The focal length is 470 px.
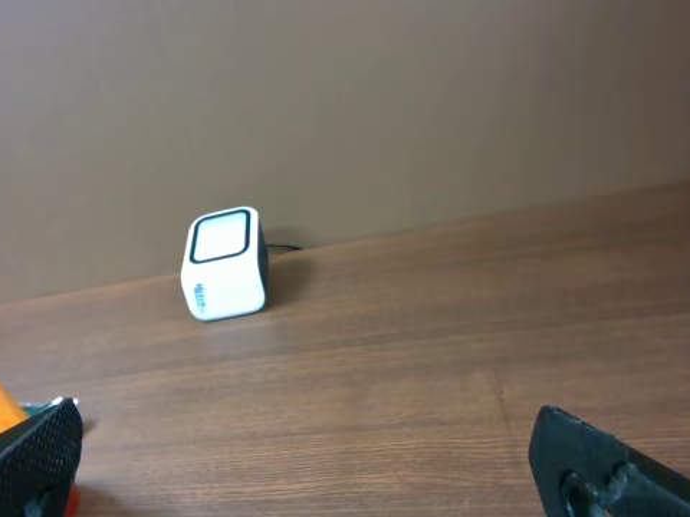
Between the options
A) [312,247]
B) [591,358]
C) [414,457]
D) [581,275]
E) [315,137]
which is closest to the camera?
[414,457]

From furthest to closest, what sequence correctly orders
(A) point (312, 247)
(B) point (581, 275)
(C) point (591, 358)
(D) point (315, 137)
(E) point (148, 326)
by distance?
(A) point (312, 247)
(D) point (315, 137)
(E) point (148, 326)
(B) point (581, 275)
(C) point (591, 358)

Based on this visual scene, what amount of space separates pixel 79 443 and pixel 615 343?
14.92 inches

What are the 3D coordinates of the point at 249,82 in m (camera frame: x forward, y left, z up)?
(0.546, 0.114, 0.210)

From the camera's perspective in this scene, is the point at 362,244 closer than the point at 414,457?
No

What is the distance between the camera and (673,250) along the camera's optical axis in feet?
1.527

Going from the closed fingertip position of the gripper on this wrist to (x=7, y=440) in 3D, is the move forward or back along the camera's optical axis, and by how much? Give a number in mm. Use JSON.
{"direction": "back", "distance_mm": 25}

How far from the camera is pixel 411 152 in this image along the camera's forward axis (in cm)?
58.2

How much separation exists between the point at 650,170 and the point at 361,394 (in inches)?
18.40

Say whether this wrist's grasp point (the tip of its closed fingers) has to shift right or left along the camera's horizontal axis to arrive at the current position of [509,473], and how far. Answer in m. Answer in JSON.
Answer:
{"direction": "right", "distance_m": 0.106}

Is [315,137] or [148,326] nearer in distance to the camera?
[148,326]

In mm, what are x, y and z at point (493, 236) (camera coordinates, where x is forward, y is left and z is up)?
(566, -174, 26)

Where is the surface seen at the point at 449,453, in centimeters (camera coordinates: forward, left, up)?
(30.6, -6.6, -12.5)

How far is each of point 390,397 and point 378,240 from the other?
289mm

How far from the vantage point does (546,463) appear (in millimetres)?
93

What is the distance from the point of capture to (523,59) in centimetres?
53.3

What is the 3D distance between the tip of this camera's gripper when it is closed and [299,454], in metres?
0.255

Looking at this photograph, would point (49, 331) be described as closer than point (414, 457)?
No

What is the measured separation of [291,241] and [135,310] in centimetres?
22.2

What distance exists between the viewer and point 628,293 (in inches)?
16.51

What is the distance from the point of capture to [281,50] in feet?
1.739

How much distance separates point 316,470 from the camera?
31.1 cm

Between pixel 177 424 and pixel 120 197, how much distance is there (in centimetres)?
36.7

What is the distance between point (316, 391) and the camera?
0.382 metres

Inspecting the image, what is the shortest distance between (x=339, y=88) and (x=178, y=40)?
19.5cm

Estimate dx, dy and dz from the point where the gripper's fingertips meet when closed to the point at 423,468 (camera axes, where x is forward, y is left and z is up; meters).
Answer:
(0.204, -0.057, -0.099)

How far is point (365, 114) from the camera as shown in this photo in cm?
56.2
